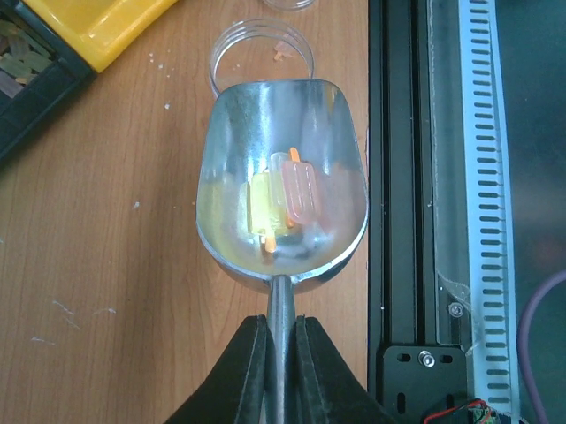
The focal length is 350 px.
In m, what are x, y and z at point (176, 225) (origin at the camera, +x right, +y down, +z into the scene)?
(-0.089, 0.010, 0.300)

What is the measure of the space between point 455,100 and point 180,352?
1.102 ft

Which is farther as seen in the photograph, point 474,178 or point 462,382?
point 474,178

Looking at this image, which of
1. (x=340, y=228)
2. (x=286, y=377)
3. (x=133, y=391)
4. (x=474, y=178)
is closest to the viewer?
(x=286, y=377)

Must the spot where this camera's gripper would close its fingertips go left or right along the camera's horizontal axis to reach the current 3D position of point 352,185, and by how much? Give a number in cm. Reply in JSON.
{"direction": "right", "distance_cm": 2.4}

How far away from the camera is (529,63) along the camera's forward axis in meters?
0.336

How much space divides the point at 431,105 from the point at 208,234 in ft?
0.960

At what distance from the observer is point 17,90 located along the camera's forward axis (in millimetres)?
309

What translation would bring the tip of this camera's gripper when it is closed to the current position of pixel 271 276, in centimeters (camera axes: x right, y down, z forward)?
(-0.3, -1.6, 0.4)

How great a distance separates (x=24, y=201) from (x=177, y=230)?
0.450ft

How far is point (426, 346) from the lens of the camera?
0.934 ft

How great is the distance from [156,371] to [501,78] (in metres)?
0.413

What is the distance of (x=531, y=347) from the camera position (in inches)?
11.55

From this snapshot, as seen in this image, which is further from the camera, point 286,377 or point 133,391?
point 133,391

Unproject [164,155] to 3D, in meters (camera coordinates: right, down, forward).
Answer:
(-0.104, -0.053, 0.310)

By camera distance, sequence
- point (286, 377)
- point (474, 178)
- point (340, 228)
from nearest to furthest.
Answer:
point (286, 377) → point (340, 228) → point (474, 178)

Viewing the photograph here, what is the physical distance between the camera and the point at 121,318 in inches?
11.24

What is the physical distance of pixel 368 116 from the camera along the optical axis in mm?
323

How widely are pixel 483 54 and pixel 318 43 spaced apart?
0.532 feet

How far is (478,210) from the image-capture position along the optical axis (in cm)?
31.0

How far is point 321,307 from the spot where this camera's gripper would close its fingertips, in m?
0.203

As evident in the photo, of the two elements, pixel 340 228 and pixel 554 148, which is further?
pixel 554 148

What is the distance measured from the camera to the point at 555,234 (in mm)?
310

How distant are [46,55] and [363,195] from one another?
342 mm

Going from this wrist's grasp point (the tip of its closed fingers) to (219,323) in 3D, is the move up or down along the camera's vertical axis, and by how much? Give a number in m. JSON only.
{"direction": "down", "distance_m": 0.057}

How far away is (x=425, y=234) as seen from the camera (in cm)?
30.5

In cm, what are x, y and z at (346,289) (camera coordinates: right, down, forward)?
(5.7, 6.4, 29.4)
